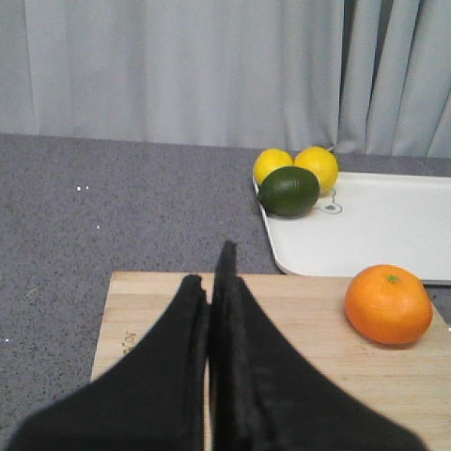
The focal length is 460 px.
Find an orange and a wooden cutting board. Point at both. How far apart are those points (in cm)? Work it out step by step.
Orange: at (389, 309), depth ≈ 40.0 cm
Wooden cutting board: at (422, 384), depth ≈ 38.8 cm
Difference in the image plane ≈ 6.4 cm
Depth difference = 40.0 − 38.8 = 1.2 cm
Total distance = √(difference in the image plane² + depth difference²) = √(6.4² + 1.2²) = 6.5 cm
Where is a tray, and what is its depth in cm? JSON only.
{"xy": [416, 223], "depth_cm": 64.2}
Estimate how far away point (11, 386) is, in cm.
37.0
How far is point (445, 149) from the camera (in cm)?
87.1
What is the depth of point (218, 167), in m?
0.75
